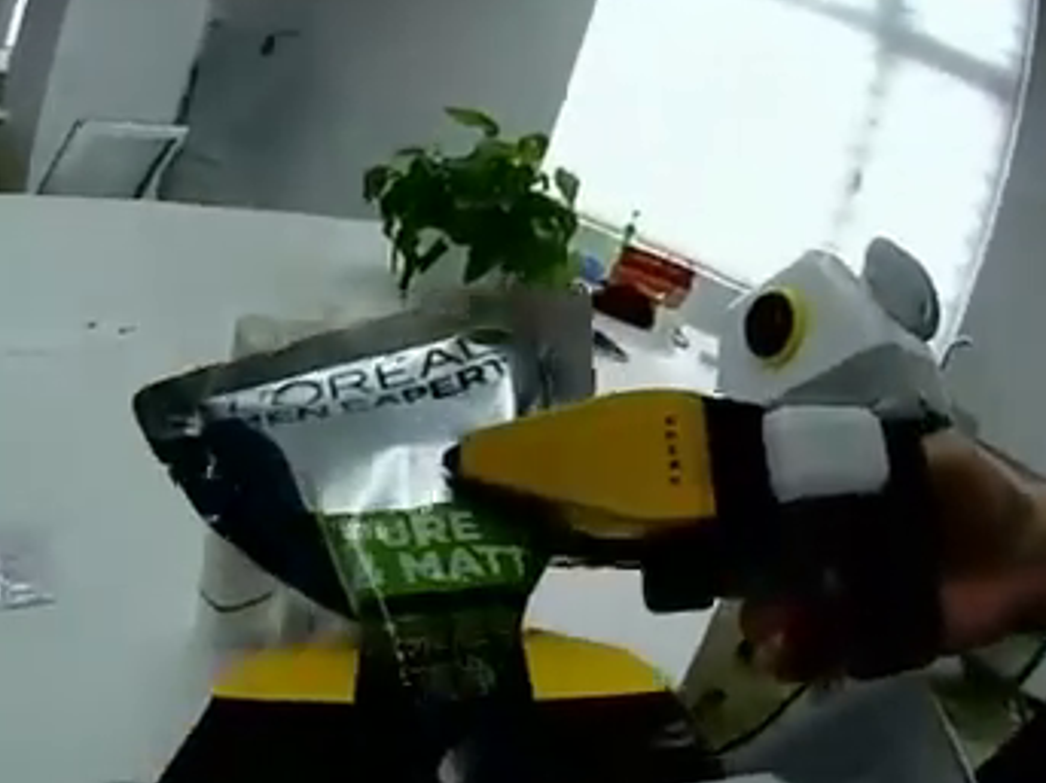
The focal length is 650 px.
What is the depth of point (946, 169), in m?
1.767
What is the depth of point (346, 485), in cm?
12.2
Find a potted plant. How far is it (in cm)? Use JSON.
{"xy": [486, 199], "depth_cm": 99.9}
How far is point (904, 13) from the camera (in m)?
1.760
